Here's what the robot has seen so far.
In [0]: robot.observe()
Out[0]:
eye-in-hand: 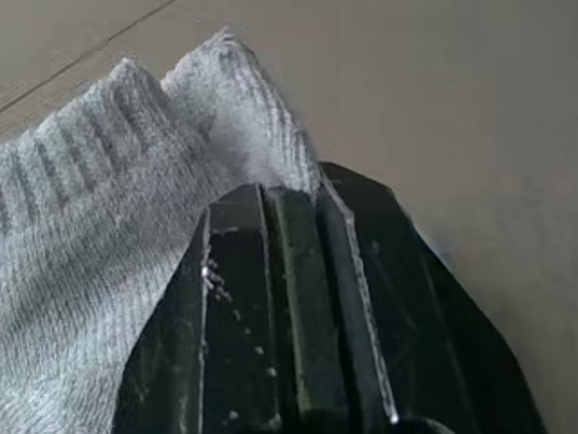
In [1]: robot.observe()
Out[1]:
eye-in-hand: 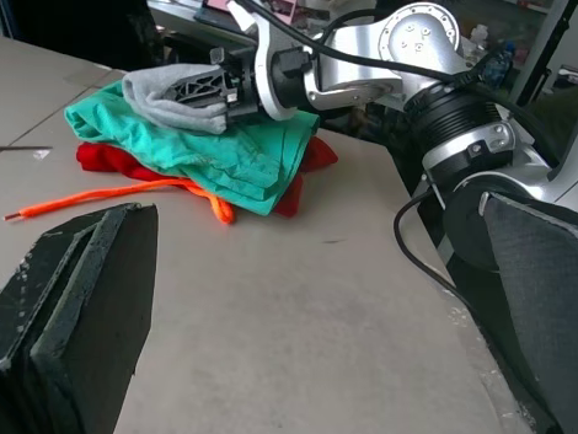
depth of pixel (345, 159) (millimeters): 536
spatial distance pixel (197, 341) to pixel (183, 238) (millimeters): 92
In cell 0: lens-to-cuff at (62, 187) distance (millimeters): 104
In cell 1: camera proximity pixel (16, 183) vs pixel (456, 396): pixel (456, 396)
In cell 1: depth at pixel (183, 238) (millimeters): 323
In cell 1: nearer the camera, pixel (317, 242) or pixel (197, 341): pixel (197, 341)
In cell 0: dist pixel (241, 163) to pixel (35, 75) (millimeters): 112
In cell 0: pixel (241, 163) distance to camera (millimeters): 108
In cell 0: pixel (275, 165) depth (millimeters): 100
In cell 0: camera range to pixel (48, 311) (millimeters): 105
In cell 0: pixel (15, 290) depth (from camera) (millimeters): 105
